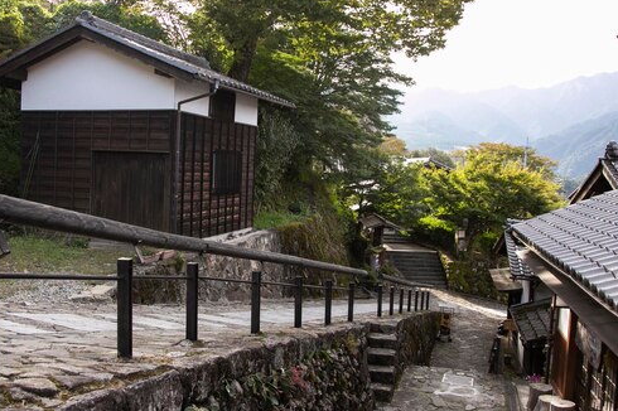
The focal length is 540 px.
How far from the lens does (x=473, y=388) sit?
35.9ft

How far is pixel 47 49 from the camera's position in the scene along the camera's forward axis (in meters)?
12.0

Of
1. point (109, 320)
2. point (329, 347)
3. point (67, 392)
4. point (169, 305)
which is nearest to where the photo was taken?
point (67, 392)

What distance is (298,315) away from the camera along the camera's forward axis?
621cm

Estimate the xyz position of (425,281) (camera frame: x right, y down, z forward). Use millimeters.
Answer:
(6669, 4374, 31073)

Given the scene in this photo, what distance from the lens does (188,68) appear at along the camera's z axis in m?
11.2

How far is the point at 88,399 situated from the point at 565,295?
6069 millimetres

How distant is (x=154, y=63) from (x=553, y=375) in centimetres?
1095

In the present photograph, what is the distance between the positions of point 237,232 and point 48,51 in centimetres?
661

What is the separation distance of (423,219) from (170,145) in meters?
25.3

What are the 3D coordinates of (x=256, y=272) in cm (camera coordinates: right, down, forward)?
(-49, 63, 497)

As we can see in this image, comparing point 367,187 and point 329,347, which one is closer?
point 329,347

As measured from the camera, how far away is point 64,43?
11950 millimetres

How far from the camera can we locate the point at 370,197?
25711 millimetres

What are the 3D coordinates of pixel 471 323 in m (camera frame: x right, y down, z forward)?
(6.73, 4.91, 22.63)

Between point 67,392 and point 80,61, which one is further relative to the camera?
point 80,61

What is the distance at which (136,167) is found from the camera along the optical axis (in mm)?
12283

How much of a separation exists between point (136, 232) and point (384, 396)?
270 inches

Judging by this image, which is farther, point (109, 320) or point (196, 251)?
point (109, 320)

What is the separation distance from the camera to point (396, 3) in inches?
684

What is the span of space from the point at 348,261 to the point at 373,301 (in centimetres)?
414

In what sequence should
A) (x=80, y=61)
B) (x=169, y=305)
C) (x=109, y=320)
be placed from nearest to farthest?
1. (x=109, y=320)
2. (x=169, y=305)
3. (x=80, y=61)

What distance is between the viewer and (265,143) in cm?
1825
